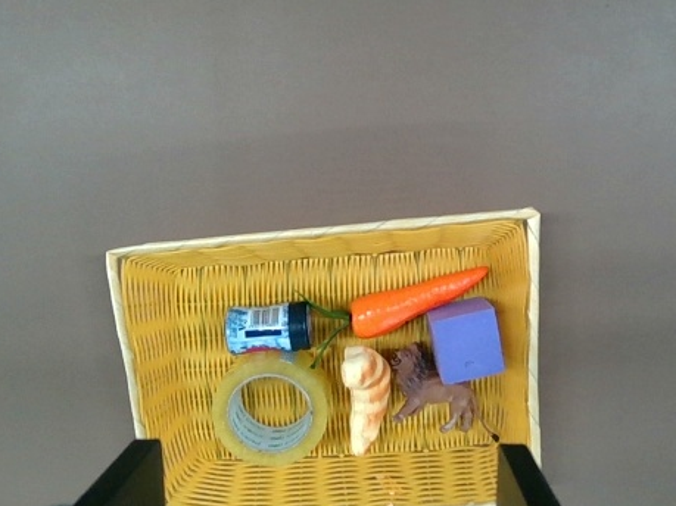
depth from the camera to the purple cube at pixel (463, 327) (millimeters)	522
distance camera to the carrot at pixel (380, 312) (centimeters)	54.8
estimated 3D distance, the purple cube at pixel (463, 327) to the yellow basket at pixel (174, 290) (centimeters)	28.8
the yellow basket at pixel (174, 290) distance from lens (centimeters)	57.3
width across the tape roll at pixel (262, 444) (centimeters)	11.0
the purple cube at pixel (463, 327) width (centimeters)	6.0
